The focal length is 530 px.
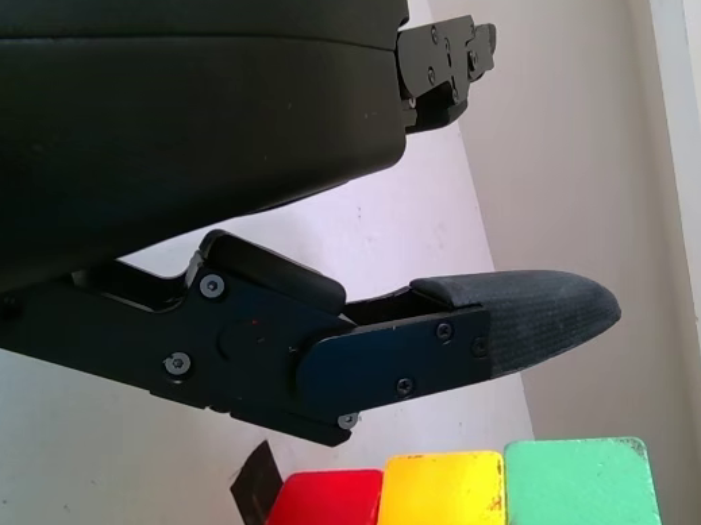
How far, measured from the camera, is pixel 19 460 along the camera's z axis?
0.133 meters

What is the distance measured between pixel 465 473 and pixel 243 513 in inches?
3.19

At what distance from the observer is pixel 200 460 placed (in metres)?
0.179

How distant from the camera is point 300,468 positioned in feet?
0.722

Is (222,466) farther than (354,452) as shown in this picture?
No

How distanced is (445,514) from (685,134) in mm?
318

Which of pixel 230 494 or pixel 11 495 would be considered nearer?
pixel 11 495

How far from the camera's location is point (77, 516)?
14.2cm

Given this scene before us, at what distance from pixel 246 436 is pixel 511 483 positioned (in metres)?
0.096

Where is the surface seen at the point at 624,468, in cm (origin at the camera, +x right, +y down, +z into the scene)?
(8.5, 6.4, 16.1)

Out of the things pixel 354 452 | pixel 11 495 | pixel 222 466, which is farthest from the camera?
pixel 354 452

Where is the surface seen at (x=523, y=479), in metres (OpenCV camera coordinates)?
(0.057, 0.072, 0.172)

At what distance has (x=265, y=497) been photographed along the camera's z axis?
199 mm

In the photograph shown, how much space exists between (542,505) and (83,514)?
0.136 m

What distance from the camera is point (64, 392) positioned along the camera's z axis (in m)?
0.146

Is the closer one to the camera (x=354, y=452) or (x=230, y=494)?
(x=230, y=494)

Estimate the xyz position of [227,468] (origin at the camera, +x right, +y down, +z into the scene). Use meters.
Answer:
(-0.044, 0.074, 0.188)

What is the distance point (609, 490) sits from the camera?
159 millimetres

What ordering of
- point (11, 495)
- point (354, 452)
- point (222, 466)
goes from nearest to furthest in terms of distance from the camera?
point (11, 495) → point (222, 466) → point (354, 452)

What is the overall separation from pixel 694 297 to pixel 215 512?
36.3 cm

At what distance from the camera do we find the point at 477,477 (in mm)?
177

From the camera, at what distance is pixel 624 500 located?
0.509 ft

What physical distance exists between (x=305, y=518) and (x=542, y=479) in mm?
85
